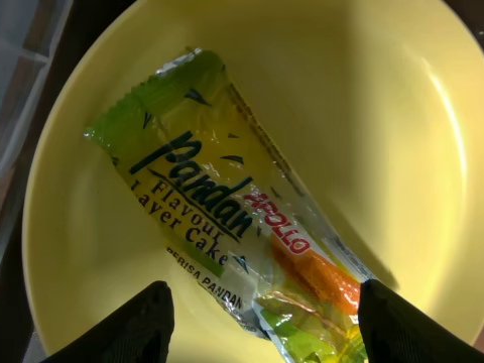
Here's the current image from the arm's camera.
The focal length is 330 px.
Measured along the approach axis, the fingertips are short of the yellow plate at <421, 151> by 6.5 cm.
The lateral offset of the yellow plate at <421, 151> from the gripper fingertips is 7.1 cm to the right.
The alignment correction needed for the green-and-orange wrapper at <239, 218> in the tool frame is 0.7 cm to the left and 1.2 cm up.
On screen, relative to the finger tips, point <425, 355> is lower.
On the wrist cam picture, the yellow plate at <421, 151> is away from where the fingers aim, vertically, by 2.1 cm up.
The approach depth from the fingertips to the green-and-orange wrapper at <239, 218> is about 2.4 cm.
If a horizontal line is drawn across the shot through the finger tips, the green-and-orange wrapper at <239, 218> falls above it.
